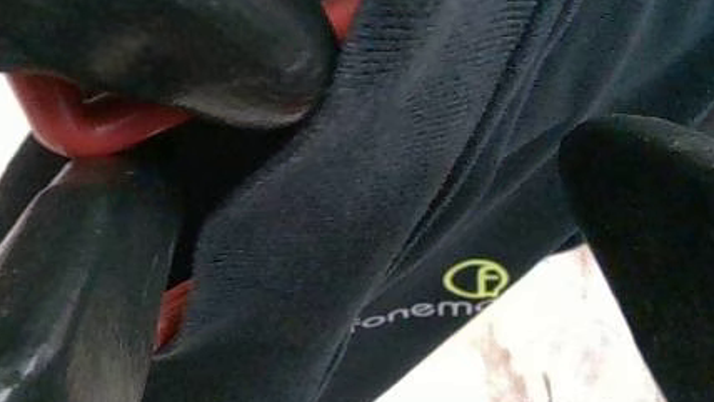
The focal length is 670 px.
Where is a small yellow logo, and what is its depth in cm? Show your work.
Location: (476, 281)
Endpoints: (442, 279), (509, 279)
Apparent size = 509 − 442 = 67 px
True size ≈ 2.1 cm
Depth = focal length × true size ÷ apparent size = 670 × 2.1 ÷ 67 = 21.0 cm
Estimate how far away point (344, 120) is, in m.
0.08
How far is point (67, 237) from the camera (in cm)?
6.5
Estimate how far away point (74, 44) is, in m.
0.06
